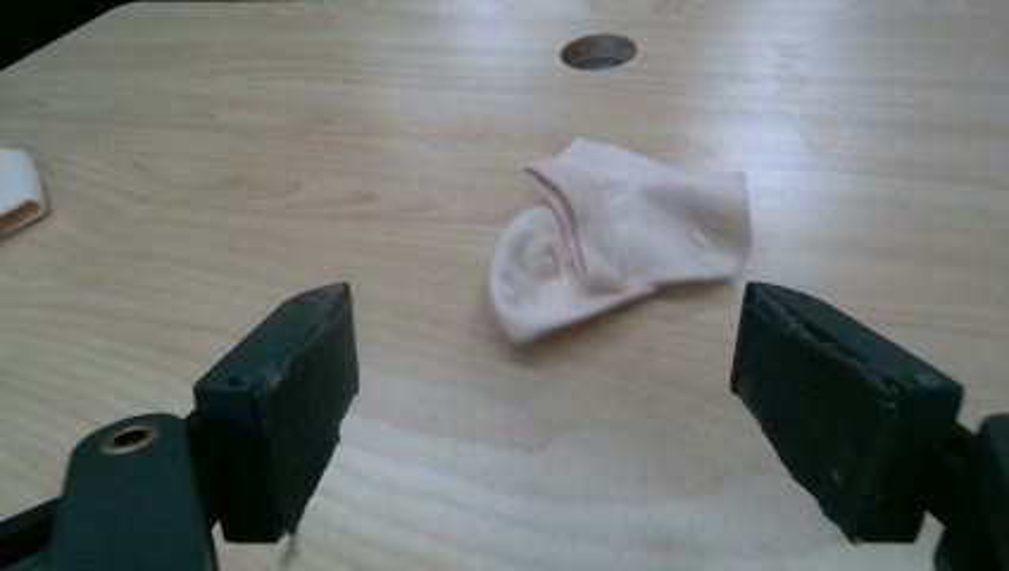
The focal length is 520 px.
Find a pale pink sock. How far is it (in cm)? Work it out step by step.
Position in the image: (631, 227)
Edge pixels: (493, 259), (742, 180)
Apparent size = √((742 − 493)² + (259 − 180)²) = 261 px
True size ≈ 11.1 cm
Depth = focal length × true size / apparent size = 520 × 11.1 / 261 = 22.1 cm
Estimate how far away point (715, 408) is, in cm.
17.2
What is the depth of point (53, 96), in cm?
42.6
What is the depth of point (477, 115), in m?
0.310
